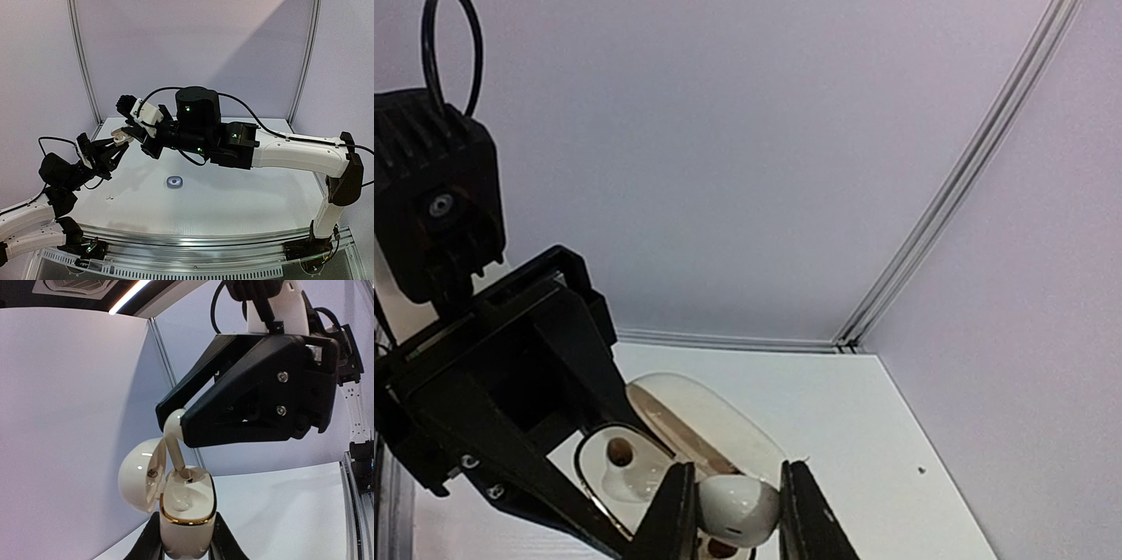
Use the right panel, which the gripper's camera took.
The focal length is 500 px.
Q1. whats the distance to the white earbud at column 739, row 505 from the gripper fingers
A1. 0.5 in.

